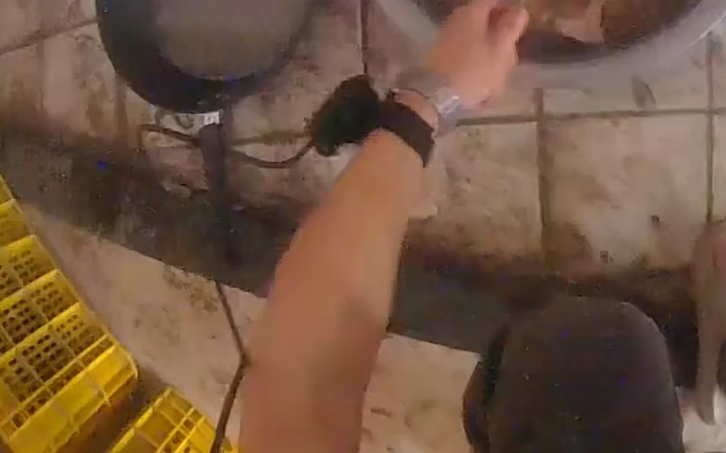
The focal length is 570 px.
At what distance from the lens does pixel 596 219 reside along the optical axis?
0.632 metres

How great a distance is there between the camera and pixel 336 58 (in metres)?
0.651

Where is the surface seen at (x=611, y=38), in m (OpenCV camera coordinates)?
(0.254, -0.202, 0.535)

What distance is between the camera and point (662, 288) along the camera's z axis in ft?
2.064

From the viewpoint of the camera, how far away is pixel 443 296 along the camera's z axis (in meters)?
0.707

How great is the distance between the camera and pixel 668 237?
23.91 inches

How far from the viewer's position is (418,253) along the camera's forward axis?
701mm

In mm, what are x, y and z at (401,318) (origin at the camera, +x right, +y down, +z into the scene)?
(47, 115, 722)

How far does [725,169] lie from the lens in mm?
561

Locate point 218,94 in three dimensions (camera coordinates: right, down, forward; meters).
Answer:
(-0.196, -0.158, 0.705)

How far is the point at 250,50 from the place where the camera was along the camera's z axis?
664 millimetres

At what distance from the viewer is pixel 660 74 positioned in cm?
55.1
